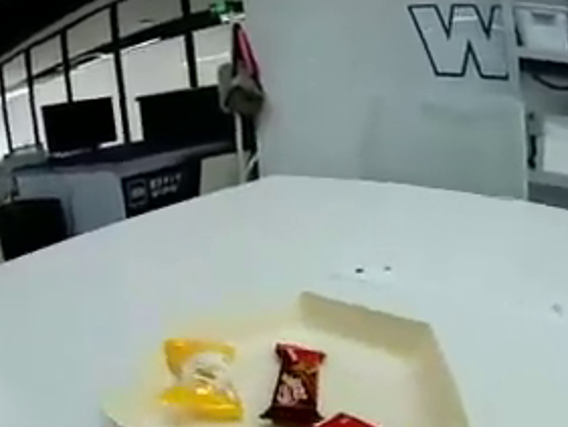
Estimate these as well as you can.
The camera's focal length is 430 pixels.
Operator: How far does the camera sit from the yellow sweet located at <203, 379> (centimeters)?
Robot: 24 cm
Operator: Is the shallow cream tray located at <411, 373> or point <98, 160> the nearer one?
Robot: the shallow cream tray located at <411, 373>
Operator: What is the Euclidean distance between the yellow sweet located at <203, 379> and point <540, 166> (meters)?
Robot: 1.98 m
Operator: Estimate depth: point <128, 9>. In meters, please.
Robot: 3.82 m
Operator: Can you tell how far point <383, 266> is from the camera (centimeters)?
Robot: 50 cm
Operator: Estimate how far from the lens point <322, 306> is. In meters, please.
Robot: 0.34 m
